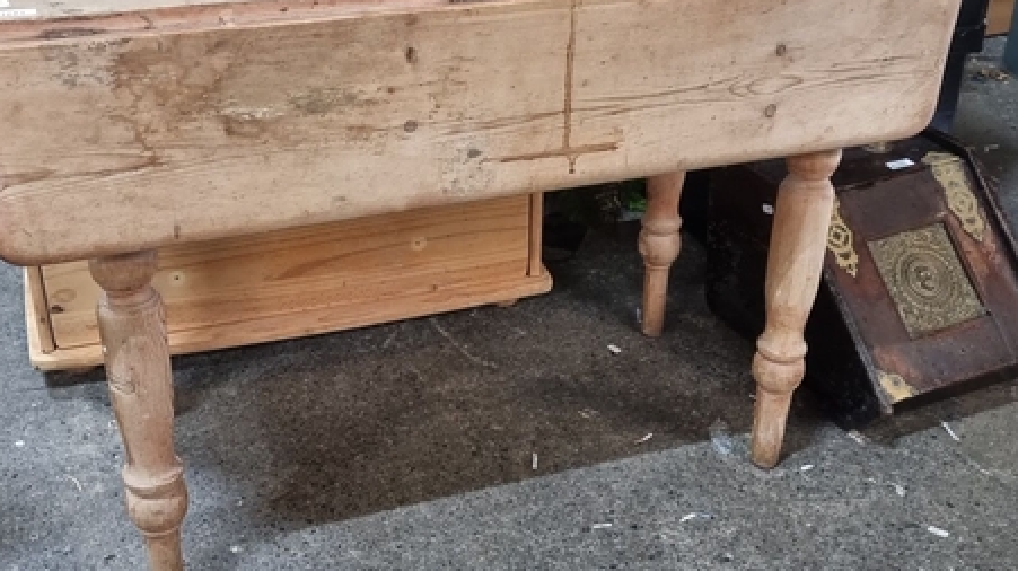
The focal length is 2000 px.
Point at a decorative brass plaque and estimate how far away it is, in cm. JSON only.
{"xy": [926, 280], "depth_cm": 253.3}
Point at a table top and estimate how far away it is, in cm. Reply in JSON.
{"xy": [432, 41], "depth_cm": 195.9}
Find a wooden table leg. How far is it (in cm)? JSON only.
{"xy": [145, 418], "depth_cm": 207.7}
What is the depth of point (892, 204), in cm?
254.6
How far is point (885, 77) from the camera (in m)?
2.148
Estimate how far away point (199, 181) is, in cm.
194.4
